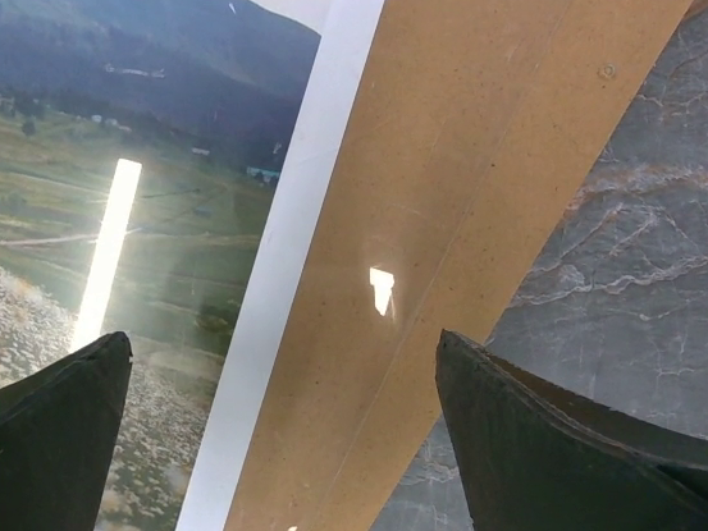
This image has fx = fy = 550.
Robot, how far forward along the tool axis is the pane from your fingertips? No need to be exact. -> approximately 8 cm
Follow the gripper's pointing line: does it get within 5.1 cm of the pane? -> no
